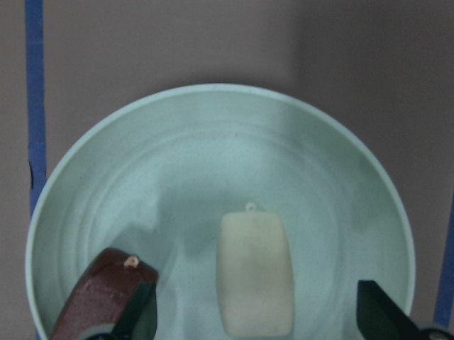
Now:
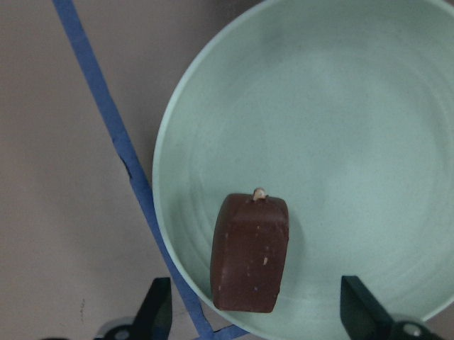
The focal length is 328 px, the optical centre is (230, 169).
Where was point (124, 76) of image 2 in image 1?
[64, 92]
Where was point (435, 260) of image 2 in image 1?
out of view
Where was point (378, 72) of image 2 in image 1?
[300, 189]
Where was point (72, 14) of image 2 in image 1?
[38, 17]
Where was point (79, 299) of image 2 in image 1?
out of view
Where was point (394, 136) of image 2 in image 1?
[296, 253]
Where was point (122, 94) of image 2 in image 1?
[55, 108]
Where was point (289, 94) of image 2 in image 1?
[211, 174]
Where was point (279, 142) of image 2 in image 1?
[185, 214]
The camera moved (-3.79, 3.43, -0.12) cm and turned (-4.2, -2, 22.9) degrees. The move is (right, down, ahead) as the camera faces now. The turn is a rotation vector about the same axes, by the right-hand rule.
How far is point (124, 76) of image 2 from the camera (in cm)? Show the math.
Same point in image 1: (64, 92)
Lens distortion: small
Corrected for the turn = (64, 92) rotated by (4.2, 2, -22.9) degrees = (55, 137)
Disparity in x = 55 - 124 = -69 px
Pixels from centre = 55 - 230 = -175 px
Depth = (focal length × move right - pixels from centre × move ahead) / disparity = (328 × (-3.79) - (-175) × (-0.12)) / (-69) = (-1243.12 - 21) / (-69) = -1264.12 / (-69) = 18.3 cm
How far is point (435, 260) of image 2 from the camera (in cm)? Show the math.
Same point in image 1: out of view, so can't triangulate
Depth by eye ≈ 20.0 cm
